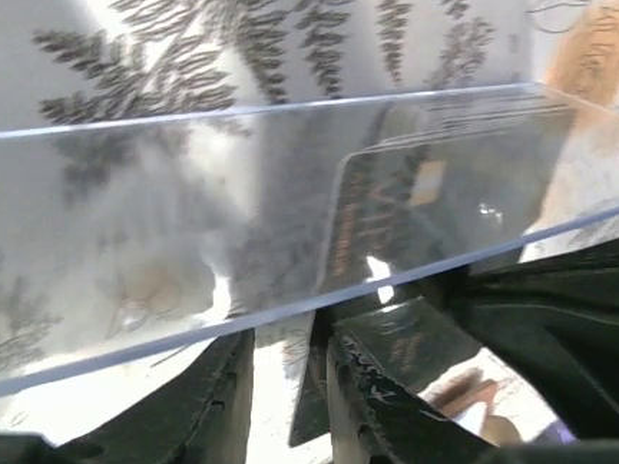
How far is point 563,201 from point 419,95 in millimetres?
45

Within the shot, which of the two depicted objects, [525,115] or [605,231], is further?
[605,231]

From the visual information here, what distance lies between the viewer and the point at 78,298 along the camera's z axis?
5.16 inches

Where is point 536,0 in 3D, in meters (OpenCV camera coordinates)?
(0.061, -0.062, 0.168)

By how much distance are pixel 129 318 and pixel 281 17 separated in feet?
0.24

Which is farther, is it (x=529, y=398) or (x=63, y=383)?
(x=529, y=398)

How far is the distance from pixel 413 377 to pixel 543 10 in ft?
0.43

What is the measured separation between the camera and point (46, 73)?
106mm

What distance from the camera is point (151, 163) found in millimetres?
125

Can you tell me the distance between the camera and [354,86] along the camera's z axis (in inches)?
5.78

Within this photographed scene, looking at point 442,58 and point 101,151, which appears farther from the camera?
point 442,58

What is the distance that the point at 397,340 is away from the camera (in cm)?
20.9

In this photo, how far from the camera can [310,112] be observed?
0.467ft

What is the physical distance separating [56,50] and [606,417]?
13.6cm

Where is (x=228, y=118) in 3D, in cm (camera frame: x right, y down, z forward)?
(-1.7, -2.4, 13.1)

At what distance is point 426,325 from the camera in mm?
216

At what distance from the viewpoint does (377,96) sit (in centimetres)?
15.2
